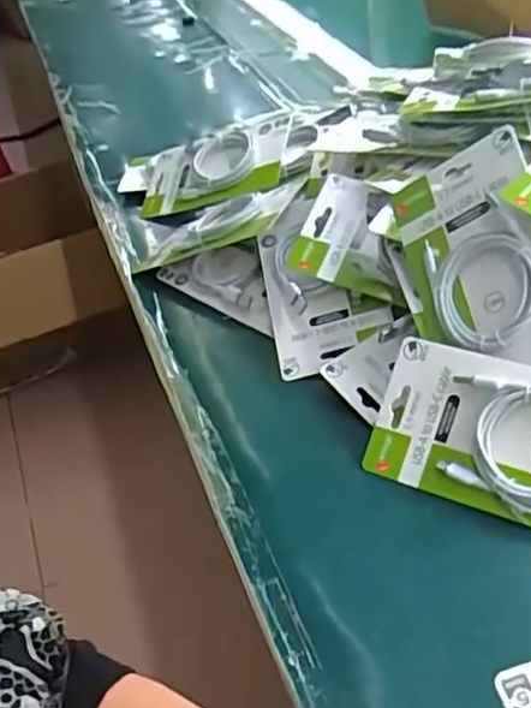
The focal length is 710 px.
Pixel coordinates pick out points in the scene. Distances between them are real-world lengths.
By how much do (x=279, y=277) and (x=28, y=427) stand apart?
54.22 inches

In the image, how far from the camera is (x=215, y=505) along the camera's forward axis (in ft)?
1.587

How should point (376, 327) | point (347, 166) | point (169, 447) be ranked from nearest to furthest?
1. point (376, 327)
2. point (347, 166)
3. point (169, 447)

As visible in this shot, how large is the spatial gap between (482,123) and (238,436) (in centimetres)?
31.5

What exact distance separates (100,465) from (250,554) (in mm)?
1485

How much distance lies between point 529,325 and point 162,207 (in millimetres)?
501

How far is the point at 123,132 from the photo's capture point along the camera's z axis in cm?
112.2

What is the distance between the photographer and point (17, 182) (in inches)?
83.18

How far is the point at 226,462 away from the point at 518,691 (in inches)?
12.18

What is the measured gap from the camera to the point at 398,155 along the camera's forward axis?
24.90 inches

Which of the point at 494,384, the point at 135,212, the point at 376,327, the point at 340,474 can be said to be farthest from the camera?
the point at 135,212

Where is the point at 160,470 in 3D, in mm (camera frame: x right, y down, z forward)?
(-271, 307, 1835)

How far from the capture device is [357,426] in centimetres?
53.1

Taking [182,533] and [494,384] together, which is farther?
[182,533]

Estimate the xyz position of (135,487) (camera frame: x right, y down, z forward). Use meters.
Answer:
(-0.340, 0.355, 1.857)

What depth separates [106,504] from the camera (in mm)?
1878

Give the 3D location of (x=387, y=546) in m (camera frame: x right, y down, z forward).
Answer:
(0.080, 0.126, 0.447)

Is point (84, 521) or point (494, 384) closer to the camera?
point (494, 384)

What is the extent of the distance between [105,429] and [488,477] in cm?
148.8

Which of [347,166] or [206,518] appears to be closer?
[347,166]

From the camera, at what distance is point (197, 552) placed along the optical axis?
185.8 centimetres

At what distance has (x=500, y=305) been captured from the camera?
0.489 m

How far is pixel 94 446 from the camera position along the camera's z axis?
185.2cm
